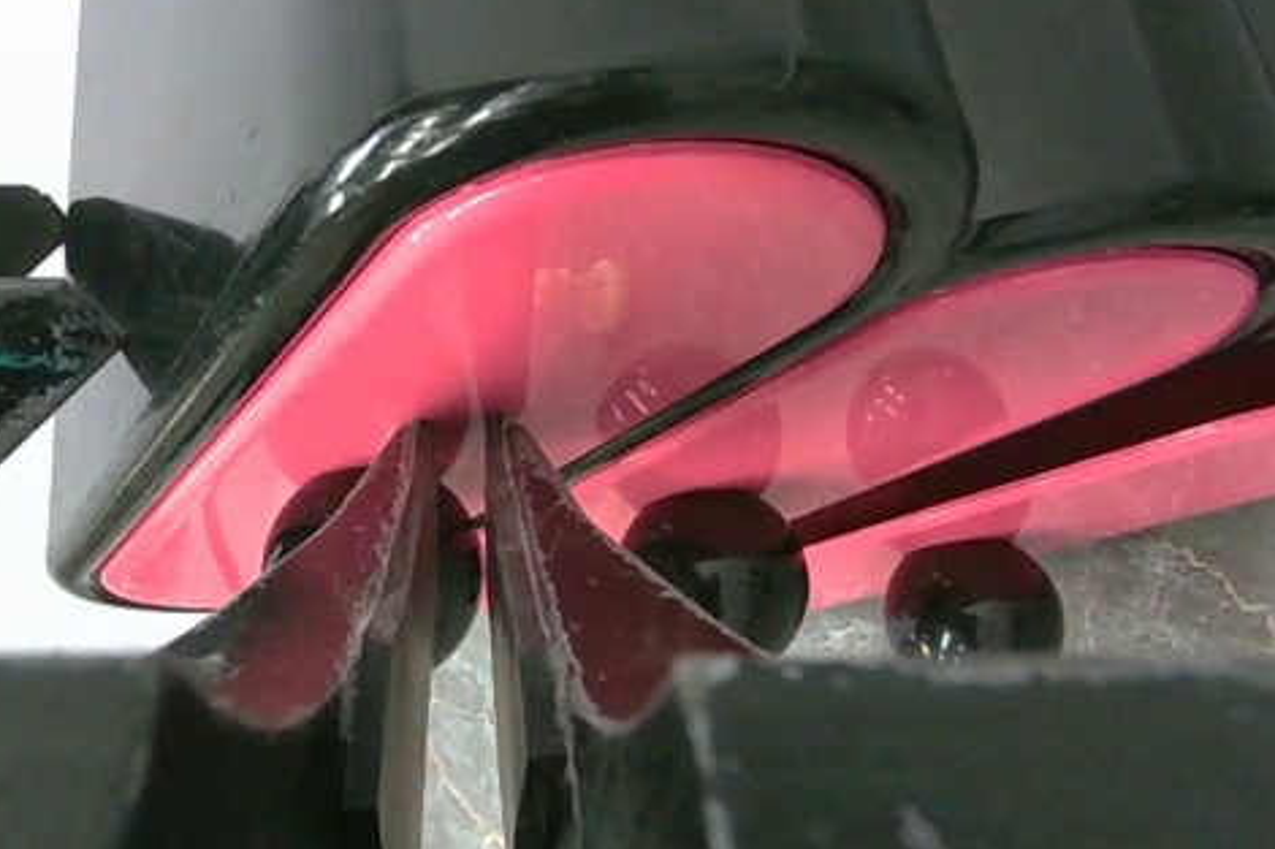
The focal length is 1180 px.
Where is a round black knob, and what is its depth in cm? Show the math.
Position in the image: (969, 595)
Opposite edges: (882, 606), (1055, 593)
Size in pixels = sqrt((1055 - 882)^2 + (606 - 593)^2) = 173 px
Physical size: about 2.9 cm
Depth = focal length * physical size / size in pixels = 1180 * 2.9 / 173 = 19.8 cm
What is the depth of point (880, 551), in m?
0.215
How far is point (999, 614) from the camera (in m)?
0.202
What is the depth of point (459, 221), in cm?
10.5
